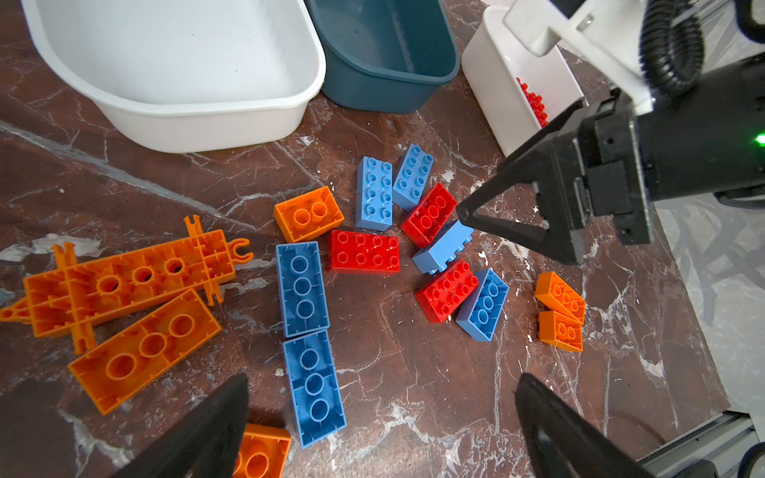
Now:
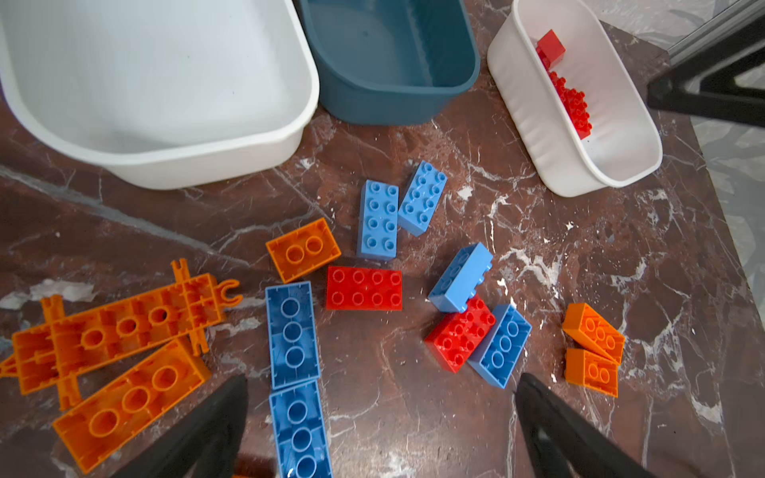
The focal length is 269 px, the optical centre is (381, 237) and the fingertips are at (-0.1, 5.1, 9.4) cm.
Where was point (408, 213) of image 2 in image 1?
[402, 188]
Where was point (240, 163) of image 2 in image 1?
[249, 131]
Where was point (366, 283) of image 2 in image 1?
[367, 245]
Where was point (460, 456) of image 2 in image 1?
[454, 406]
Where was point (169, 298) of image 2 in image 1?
[183, 252]
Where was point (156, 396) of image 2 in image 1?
[172, 344]
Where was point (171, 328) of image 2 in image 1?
[183, 281]
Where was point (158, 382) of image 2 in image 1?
[174, 329]
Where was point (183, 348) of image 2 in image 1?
[199, 297]
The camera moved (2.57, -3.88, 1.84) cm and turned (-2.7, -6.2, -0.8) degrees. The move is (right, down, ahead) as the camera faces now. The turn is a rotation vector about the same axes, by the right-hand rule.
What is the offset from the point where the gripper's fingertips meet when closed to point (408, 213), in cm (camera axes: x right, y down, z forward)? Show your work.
Match in image 1: (402, 188)
Lens distortion: small
With the camera's turn undone = (402, 188) rotated by (2.7, 6.2, 0.8) degrees = (433, 174)
Shift in y = 174 - 213 = -39 px
Pixels from centre = 174 - 237 = -63 px
Depth = (focal length * move down - pixels from centre * move ahead) / shift = (269 * (-3.88) - (-63) * 1.84) / (-39) = (-1043.72 - (-115.92)) / (-39) = -927.8 / (-39) = 23.8 cm
Right of the camera = (x - centre x) * depth / focal length = (408 - 381) * 23.8 / 269 = 2.4 cm
Down from the camera = (y - centre y) * depth / focal length = (213 - 237) * 23.8 / 269 = -2.1 cm
Offset = (right, down, depth) - fingertips = (2.4, -2.1, 23.8) - (-0.1, 5.1, 9.4) = (2.5, -7.2, 14.4) cm
If I closed now, would that point be between the fingertips? no
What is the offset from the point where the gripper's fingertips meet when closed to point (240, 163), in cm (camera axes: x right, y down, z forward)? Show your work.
Match in image 1: (249, 131)
Lens distortion: small
With the camera's turn undone = (249, 131) rotated by (2.7, 6.2, 0.8) degrees = (283, 120)
Shift in x = 283 - 240 = 43 px
Pixels from centre = 283 - 381 = -98 px
Depth = (focal length * move right - pixels from centre * move ahead) / shift = (269 * 2.57 - (-98) * 1.84) / 43 = (691.33 - (-180.32)) / 43 = 871.65 / 43 = 20.3 cm
Right of the camera: about -10.7 cm
Down from the camera: about -5.2 cm
Offset = (right, down, depth) - fingertips = (-10.7, -5.2, 20.3) - (-0.1, 5.1, 9.4) = (-10.6, -10.3, 10.9) cm
If I closed now, would that point be between the fingertips? no
